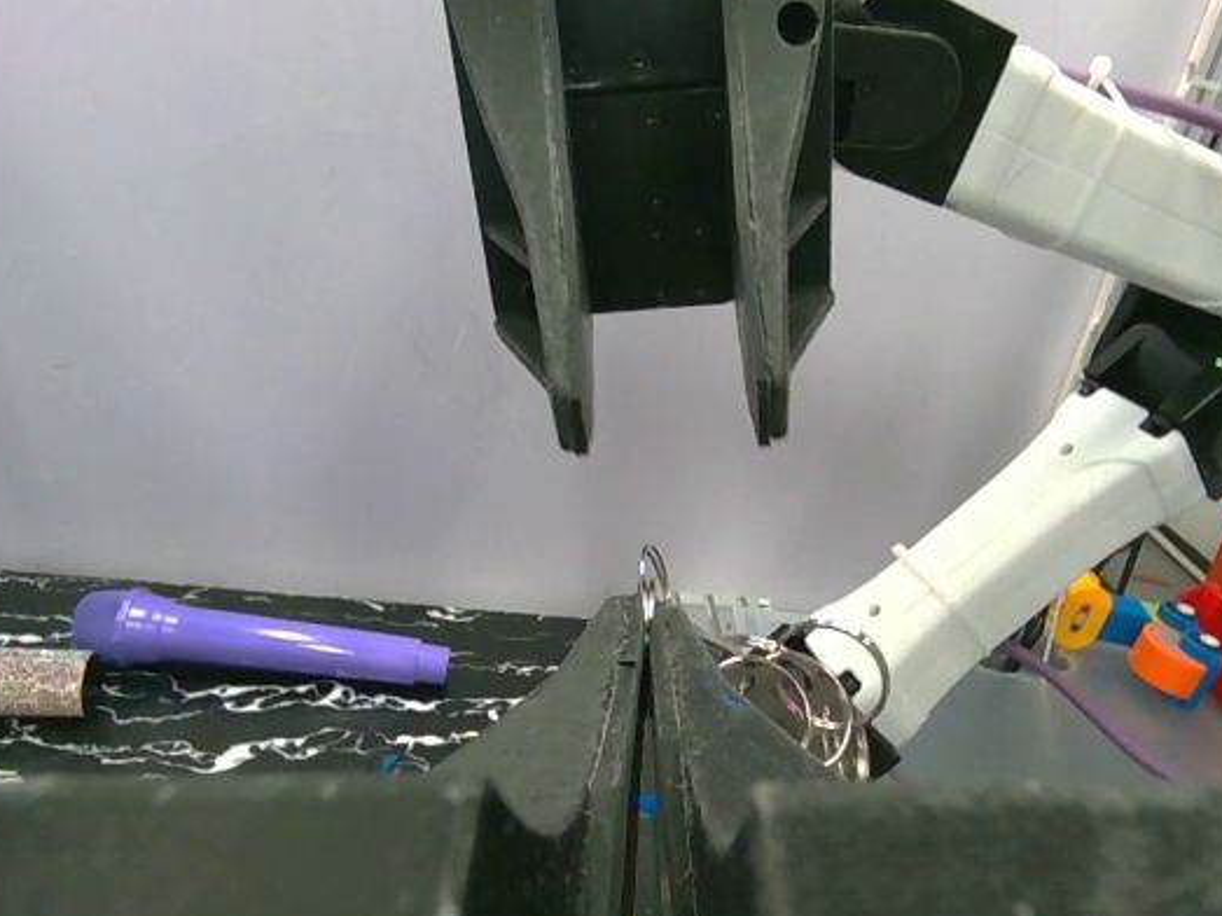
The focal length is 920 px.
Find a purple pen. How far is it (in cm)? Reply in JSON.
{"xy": [127, 625], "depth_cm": 56.6}
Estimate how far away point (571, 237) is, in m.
0.165
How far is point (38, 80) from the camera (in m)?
0.536
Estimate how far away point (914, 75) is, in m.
0.274
